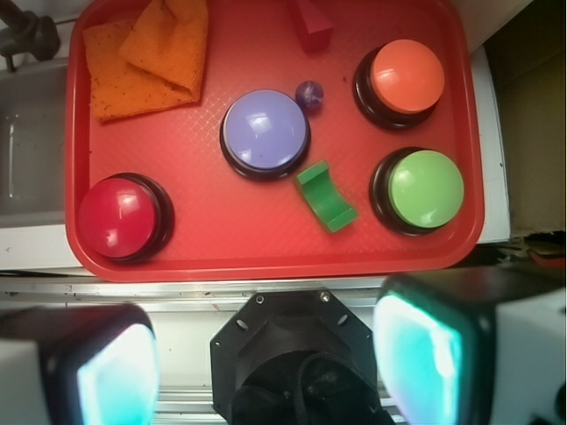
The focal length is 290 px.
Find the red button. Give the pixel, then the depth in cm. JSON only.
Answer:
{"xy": [120, 217], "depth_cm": 24.9}

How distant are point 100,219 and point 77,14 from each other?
238 millimetres

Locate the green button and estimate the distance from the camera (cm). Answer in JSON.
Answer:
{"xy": [424, 188], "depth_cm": 25.7}

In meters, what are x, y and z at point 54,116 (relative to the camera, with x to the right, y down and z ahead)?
(-0.223, -0.104, 0.287)

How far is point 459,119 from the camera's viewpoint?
29.3cm

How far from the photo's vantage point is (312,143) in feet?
0.96

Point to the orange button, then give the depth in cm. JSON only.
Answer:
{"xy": [407, 75], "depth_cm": 26.0}

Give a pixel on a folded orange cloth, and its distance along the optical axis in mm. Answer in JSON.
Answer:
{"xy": [151, 54], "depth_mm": 275}

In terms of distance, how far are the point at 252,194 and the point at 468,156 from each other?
22.2cm

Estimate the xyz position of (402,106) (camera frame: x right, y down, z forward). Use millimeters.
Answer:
(122, -101, 262)

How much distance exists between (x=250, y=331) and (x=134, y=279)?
0.12m

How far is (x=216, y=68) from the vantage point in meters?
0.29

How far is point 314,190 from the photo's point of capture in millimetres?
277

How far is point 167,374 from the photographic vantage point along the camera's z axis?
27.6cm

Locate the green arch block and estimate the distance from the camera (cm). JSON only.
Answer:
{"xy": [326, 197], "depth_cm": 28.1}

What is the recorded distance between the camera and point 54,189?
284mm

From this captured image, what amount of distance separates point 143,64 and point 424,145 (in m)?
0.29

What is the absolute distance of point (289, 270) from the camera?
27.4cm

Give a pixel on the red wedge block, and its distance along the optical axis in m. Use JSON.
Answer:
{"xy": [312, 26], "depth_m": 0.269}

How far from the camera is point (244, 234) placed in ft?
0.94
